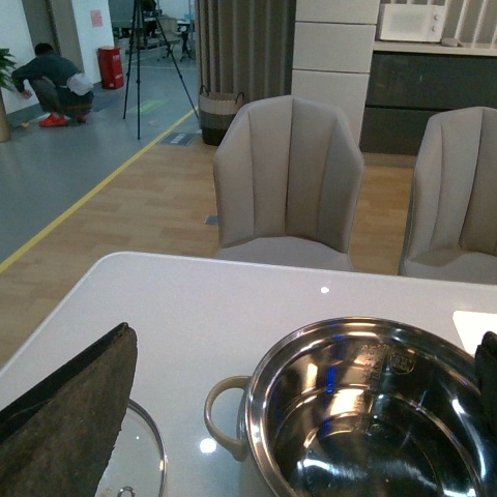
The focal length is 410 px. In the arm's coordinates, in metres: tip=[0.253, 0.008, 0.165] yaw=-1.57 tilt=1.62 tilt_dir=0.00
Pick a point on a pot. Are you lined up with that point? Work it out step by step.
Pot: at (350, 326)
Where the gripper would land, going straight down: below the image
Offset right in the image ≈ 0.087 m
Offset up in the image ≈ 0.270 m
Image right, in the arm's axes = (cos(yaw), sin(yaw)) = (cos(-1.57), sin(-1.57)) = (0.001, -1.000)
Image up, in the arm's axes = (-sin(yaw), cos(yaw)) = (1.000, 0.001)
Move = offset right × image right + offset up × image up = 0.087 × (0.001, -1.000) + 0.270 × (1.000, 0.001) = (0.270, -0.087) m
Goal = tip + move = (0.253, 0.008) + (0.270, -0.087) = (0.523, -0.079) m
Distance to move = √(0.270² + (-0.087)²) = 0.284 m
Lined up (within 0.02 m)? 0.284 ≥ 0.02, so no
